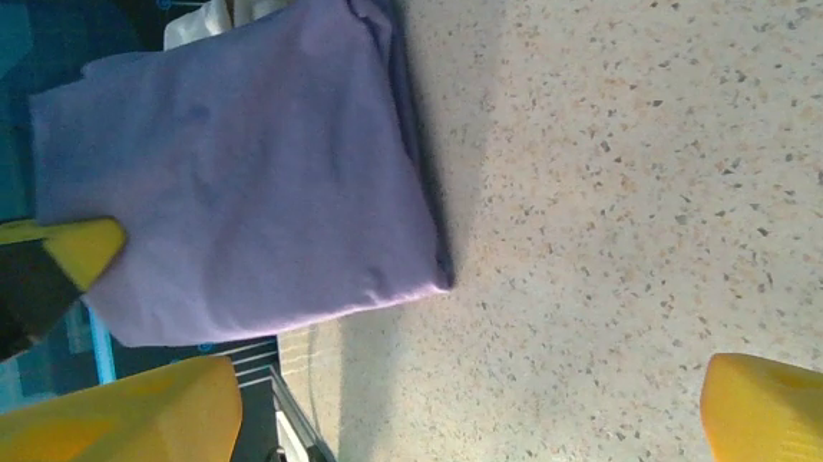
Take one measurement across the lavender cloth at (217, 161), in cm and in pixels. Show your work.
Actual size ≈ 22.3 cm
Edges: (36, 205), (413, 115)
Size in pixels = sqrt((413 - 36)^2 + (205 - 115)^2) = 388 px
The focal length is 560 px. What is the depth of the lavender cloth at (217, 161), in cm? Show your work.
Depth = focal length * actual size / size in pixels = 560 * 22.3 / 388 = 32.2 cm
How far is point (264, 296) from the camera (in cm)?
32.5
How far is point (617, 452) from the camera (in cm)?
22.0
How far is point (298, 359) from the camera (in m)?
0.672
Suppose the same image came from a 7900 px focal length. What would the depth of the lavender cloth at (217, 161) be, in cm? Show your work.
Depth = focal length * actual size / size in pixels = 7900 * 22.3 / 388 = 454.0 cm
